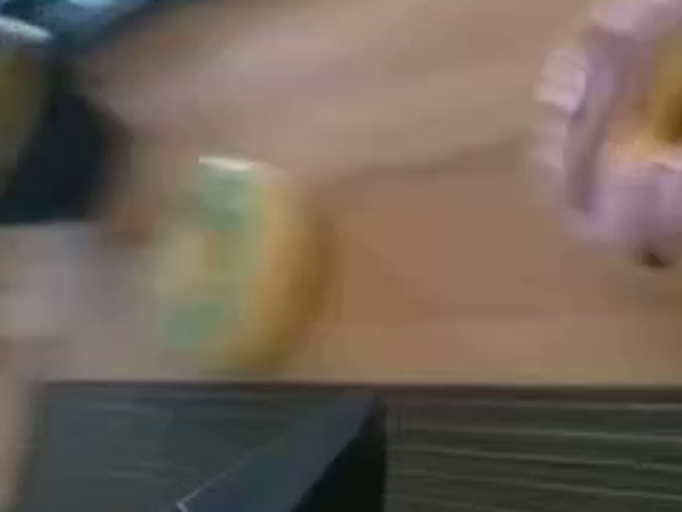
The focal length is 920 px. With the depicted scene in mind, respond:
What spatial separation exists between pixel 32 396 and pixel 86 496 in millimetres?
100

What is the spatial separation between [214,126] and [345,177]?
0.115 meters

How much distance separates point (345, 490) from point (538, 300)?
0.178 m

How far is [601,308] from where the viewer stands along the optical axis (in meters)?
0.237

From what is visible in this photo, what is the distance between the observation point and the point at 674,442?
0.207 metres

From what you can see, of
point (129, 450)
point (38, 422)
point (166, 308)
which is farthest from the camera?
point (38, 422)

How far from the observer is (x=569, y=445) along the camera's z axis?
0.759ft

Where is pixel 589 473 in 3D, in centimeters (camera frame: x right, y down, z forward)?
(6.2, 5.4, 22.4)

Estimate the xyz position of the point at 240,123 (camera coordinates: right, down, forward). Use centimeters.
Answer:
(-4.2, -5.8, 42.7)

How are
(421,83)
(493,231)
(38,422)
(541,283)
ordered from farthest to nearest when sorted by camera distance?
(38,422) > (421,83) > (493,231) > (541,283)

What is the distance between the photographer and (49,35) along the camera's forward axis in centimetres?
63.5

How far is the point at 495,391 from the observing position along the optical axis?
258 millimetres

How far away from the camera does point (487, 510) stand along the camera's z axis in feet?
0.812

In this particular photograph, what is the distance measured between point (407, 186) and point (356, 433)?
0.230 meters

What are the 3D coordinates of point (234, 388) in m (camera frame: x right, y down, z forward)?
(-0.039, 0.050, 0.365)

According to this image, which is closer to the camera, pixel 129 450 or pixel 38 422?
pixel 129 450

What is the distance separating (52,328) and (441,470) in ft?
1.031

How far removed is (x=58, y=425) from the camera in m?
0.481

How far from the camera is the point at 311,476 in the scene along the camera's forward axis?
8.2 cm

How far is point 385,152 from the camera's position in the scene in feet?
1.098

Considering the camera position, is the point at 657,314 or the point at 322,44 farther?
the point at 322,44
